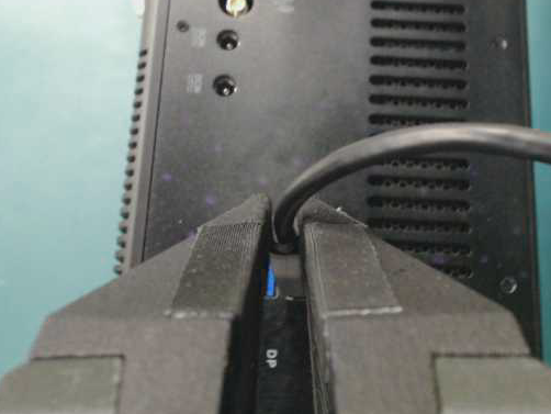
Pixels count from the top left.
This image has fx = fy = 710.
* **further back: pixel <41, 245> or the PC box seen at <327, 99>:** Pixel <41, 245>
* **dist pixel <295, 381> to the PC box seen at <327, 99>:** 3.2 inches
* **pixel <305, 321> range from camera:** 7.7 inches
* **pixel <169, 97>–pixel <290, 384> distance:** 3.5 inches
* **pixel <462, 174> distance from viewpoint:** 8.0 inches
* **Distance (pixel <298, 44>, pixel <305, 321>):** 3.2 inches
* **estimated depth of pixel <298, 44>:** 8.4 inches
